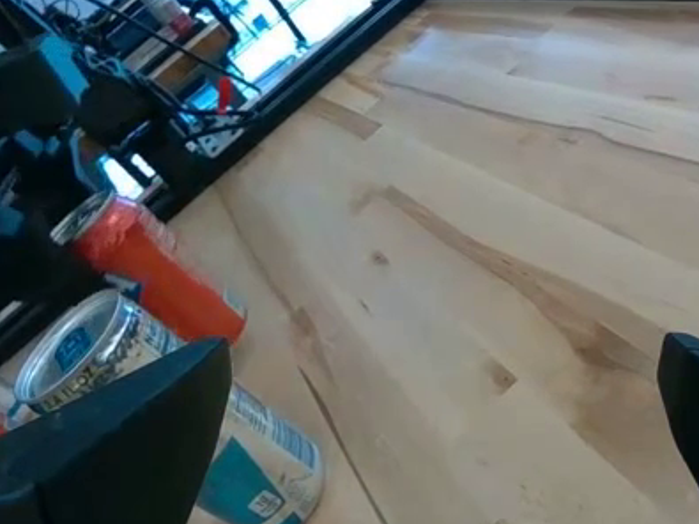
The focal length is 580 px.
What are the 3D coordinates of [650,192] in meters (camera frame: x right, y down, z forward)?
(0.158, -0.037, 0.290)

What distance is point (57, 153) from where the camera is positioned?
37.0 cm

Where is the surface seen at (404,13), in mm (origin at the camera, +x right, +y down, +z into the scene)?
(72, -322, 746)

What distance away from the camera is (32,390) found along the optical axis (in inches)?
8.47

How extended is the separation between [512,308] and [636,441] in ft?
0.317

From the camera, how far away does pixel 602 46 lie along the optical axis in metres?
0.409

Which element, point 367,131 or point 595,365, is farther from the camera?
point 367,131

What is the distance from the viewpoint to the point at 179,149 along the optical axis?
69.4 cm

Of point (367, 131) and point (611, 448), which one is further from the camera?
point (367, 131)

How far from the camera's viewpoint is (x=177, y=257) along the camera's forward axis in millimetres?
378

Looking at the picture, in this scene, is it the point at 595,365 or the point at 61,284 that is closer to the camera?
the point at 595,365

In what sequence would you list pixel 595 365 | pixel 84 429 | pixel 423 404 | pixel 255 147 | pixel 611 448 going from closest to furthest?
pixel 84 429, pixel 611 448, pixel 595 365, pixel 423 404, pixel 255 147

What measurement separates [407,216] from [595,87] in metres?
0.155

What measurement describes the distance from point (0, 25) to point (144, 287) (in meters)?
0.338

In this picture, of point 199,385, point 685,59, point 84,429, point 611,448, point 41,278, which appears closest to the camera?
point 84,429

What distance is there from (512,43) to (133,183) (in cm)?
47.9

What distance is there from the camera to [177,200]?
28.21 inches

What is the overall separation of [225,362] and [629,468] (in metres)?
0.171

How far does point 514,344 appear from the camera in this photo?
0.278m

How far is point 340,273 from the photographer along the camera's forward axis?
1.352 feet

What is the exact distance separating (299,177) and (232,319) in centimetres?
20.7

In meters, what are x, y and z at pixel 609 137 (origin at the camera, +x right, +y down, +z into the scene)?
(0.158, -0.076, 0.338)

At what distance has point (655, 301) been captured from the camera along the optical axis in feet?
0.806
